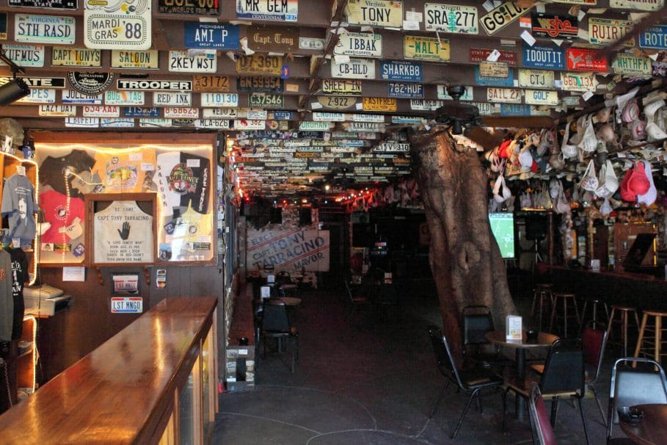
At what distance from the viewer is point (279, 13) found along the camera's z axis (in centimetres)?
289

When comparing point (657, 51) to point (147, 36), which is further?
point (657, 51)

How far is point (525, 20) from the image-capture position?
320 cm

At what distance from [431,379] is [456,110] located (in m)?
3.31

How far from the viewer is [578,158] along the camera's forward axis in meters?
6.09

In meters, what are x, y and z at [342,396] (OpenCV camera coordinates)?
(0.09, 1.83, 5.20)

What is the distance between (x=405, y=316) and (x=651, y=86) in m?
7.02

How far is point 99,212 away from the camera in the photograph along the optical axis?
16.8ft

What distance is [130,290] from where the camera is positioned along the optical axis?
5223 mm

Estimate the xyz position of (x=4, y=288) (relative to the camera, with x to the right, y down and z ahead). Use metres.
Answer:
(-2.77, 0.56, 4.17)

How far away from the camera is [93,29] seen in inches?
112

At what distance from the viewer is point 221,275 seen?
5355mm

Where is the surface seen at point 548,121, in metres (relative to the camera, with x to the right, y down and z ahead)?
(1.87, -0.88, 4.32)

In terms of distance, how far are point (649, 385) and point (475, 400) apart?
2.00 m

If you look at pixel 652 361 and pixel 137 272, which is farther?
pixel 137 272

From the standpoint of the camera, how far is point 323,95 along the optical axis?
14.8 ft

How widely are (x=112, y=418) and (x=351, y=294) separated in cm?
1042

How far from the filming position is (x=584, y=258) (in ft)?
44.3

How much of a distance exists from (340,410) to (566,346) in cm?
214

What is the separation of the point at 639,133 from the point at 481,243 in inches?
83.6

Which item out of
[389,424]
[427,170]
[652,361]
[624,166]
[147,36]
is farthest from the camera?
[624,166]

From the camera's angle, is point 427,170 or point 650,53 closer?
point 650,53

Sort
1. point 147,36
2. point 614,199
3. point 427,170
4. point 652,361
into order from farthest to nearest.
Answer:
point 614,199 → point 427,170 → point 652,361 → point 147,36
